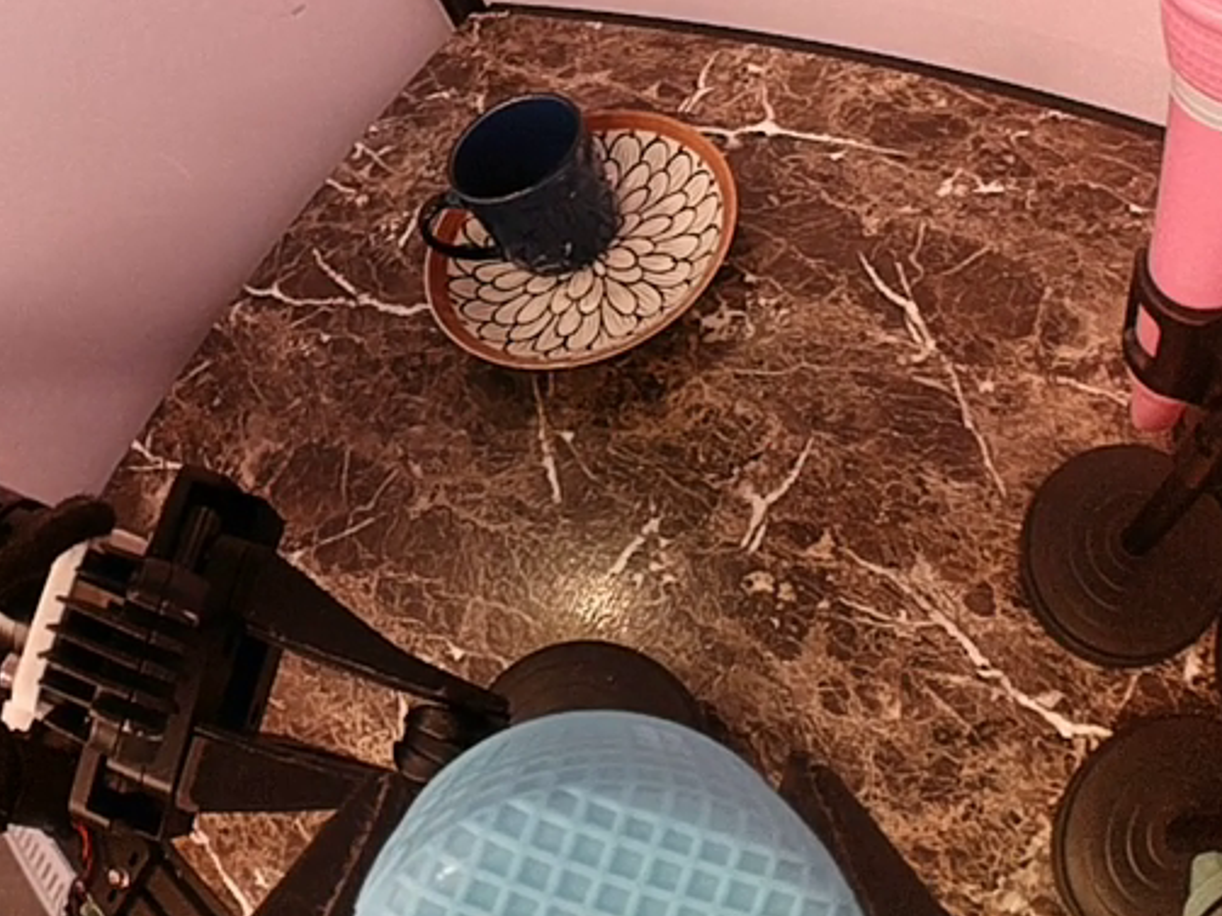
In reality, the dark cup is 4.0 inches wide.
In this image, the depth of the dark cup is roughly 20.3 inches.
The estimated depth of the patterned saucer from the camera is 20.6 inches.
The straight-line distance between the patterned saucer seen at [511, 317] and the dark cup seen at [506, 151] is 4.2 inches.
